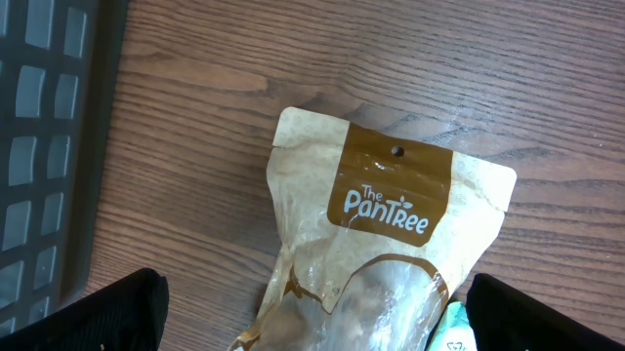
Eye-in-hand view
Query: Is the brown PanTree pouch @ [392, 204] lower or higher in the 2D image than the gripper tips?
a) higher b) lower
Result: a
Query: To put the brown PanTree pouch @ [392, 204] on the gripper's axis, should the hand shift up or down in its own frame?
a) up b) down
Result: b
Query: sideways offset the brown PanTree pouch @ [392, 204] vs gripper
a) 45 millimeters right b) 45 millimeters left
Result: a
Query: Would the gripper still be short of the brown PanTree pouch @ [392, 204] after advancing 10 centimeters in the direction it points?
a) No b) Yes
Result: a
